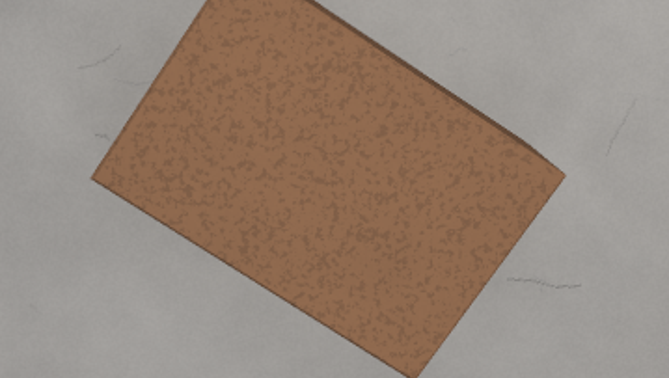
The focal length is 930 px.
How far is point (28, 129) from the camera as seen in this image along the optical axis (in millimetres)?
220

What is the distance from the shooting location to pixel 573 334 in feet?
0.80

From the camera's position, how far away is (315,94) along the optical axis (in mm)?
191

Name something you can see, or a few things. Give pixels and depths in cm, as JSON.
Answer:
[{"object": "box", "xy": [327, 168], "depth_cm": 19.6}]

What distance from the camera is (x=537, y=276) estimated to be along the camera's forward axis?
0.24m
